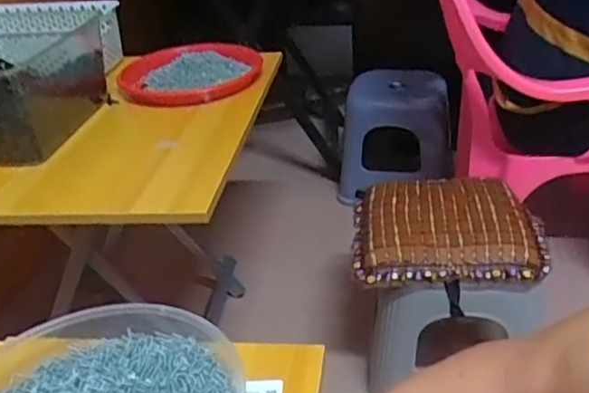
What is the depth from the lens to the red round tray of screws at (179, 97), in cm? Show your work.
Edges: (117, 85), (263, 60)
True size across the line of sight: about 26.4 cm
Apparent size = sqrt((263 - 117)^2 + (85 - 60)^2) = 148 px
Focal length: about 590 px
Depth = focal length * true size / apparent size = 590 * 26.4 / 148 = 105.2 cm
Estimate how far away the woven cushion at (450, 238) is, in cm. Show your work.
Edges: (354, 235), (544, 229)
True size across the line of sight: about 31.4 cm
Apparent size = sqrt((544 - 354)^2 + (235 - 229)^2) = 190 px
Depth = focal length * true size / apparent size = 590 * 31.4 / 190 = 97.5 cm
